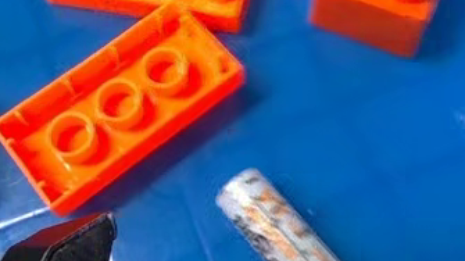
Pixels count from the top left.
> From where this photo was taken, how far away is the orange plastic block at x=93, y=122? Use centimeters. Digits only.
14
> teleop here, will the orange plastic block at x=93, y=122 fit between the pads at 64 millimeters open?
yep
